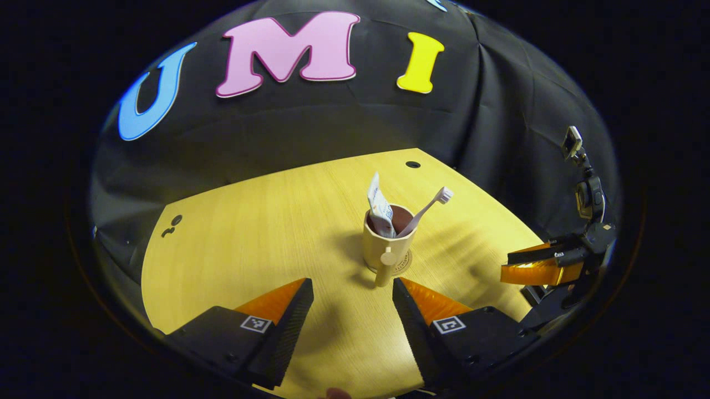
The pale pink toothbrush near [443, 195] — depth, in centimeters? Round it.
19 cm
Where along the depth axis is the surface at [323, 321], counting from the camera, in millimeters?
204 mm
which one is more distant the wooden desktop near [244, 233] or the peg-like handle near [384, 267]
the wooden desktop
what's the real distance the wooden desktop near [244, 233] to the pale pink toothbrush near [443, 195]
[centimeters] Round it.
39 cm
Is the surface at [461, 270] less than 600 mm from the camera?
yes
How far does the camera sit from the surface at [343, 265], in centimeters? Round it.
29 cm
